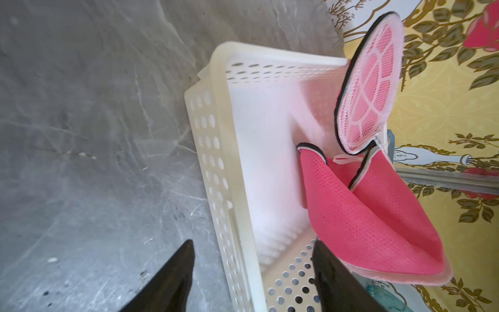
Input: What left-right and up-down translation of the end effector aligns it with the perforated basket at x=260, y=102, leaving depth alone? In centimeters, please. Just the number. Count right and up as positive.
Output: [+1.3, +4.0]
Input: Robot, how far forward along the tool axis is the perforated basket from your fingertips? In centimeters, please. Just the number.
Output: 16.3
